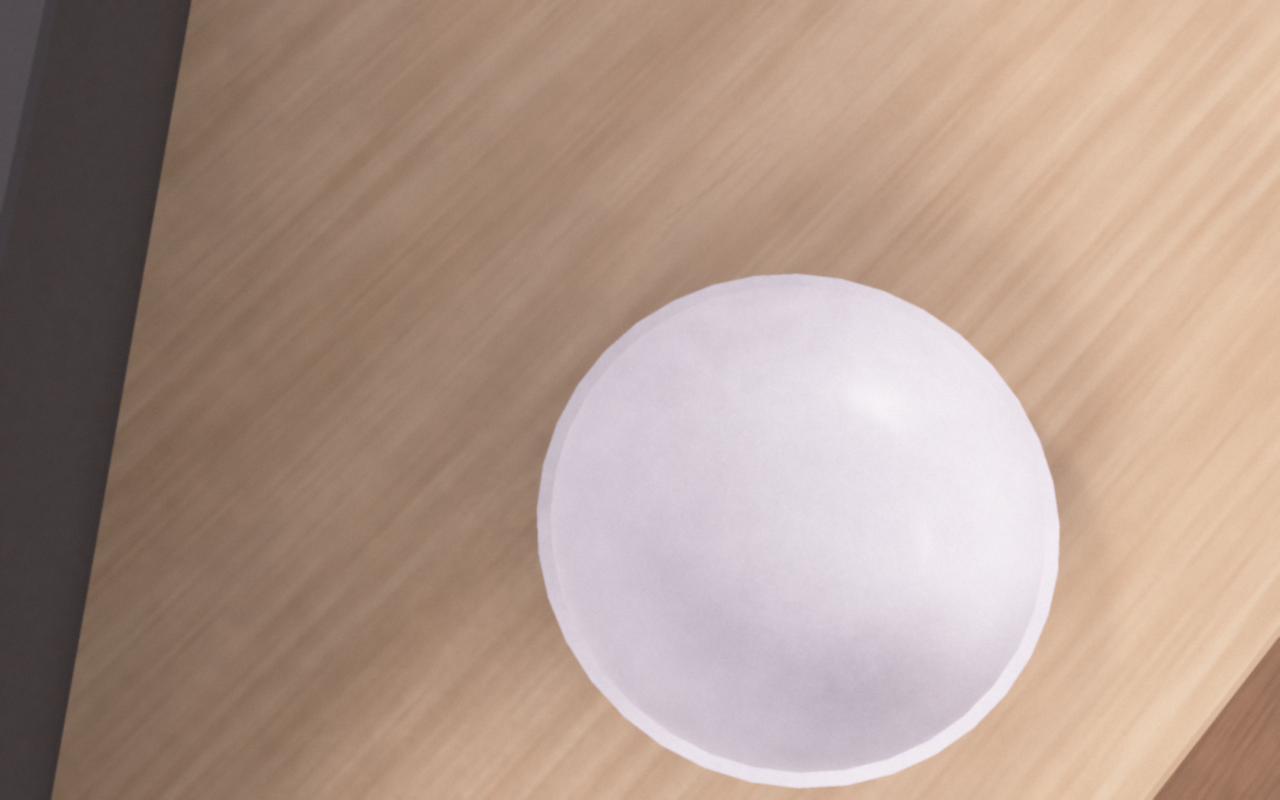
Give the depth of the bowl at (x=798, y=530) relative to the camera. Answer in mm.
=> 351mm
Estimate the distance that separates the bowl at (x=798, y=530) and the spot at pixel (x=605, y=724). Answer in mm.
=> 64mm
Let me know the depth of the spot at pixel (x=1210, y=75). Answer in mm.
=> 394mm
Is the spot at pixel (x=1017, y=514) at less than 600mm from the camera? True or false?
=> true
Give me the range from the camera to the spot at pixel (x=573, y=602). Answer in mm.
=> 324mm
How far off is the spot at pixel (x=1069, y=773) from whoever took this picture, in mm?
=> 340mm
Between the spot at pixel (x=494, y=44) and the spot at pixel (x=1017, y=514), how far is it, in mm?
=> 183mm
